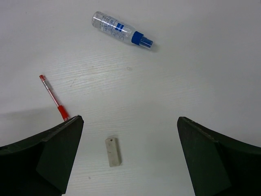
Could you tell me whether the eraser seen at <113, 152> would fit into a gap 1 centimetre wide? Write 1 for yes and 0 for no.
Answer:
0
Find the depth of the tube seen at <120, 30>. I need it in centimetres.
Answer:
The depth is 29.8 centimetres.
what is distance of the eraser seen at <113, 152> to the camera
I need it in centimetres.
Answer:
Maybe 30.9 centimetres.
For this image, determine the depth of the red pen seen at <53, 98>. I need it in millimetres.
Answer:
I'd estimate 344 millimetres.
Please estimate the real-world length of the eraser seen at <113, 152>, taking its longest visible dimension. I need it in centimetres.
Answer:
Estimated 5.6 centimetres.
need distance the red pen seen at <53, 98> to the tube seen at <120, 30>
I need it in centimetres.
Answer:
It comes to 19.8 centimetres.
